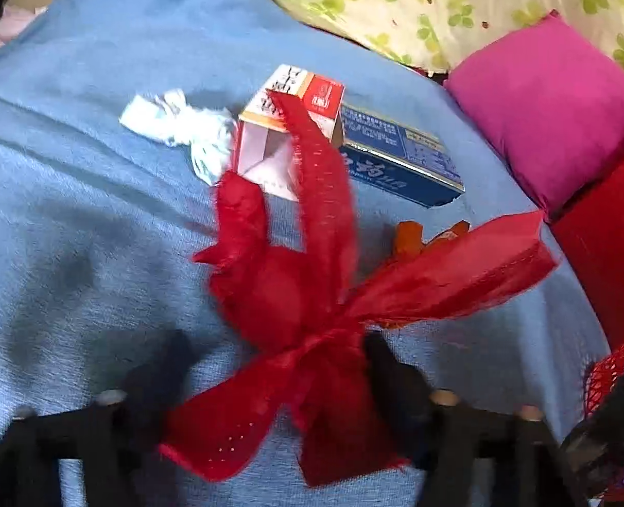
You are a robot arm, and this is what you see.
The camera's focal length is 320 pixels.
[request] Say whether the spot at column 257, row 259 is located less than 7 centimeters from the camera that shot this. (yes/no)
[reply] No
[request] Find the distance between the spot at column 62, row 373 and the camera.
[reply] Around 8.2 centimeters.
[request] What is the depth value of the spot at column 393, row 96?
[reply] Close to 34.6 centimeters.
